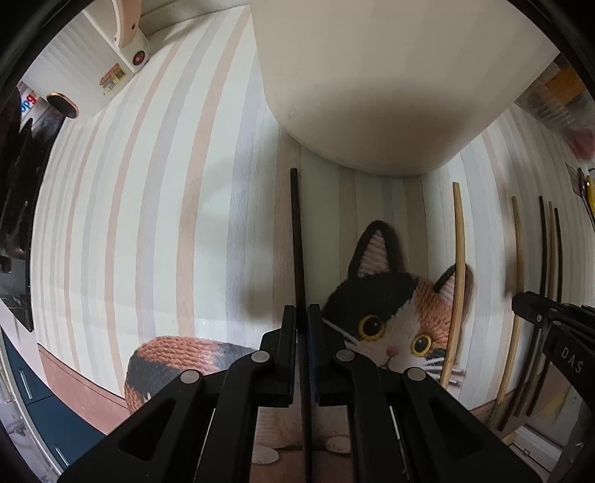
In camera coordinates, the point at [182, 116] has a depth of seventeen centimetres.
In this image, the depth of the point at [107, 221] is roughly sixteen centimetres.
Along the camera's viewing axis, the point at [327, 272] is fifteen centimetres out.
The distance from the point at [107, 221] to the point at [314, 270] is twenty centimetres.
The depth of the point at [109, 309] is fifteen centimetres.
